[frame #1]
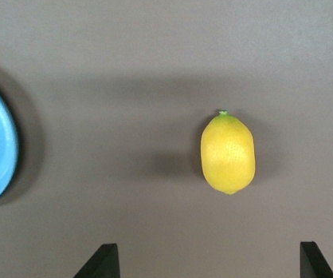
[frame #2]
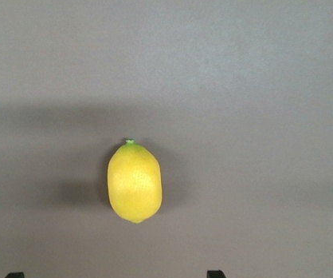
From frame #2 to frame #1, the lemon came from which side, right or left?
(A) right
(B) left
B
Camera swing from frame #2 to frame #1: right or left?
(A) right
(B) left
B
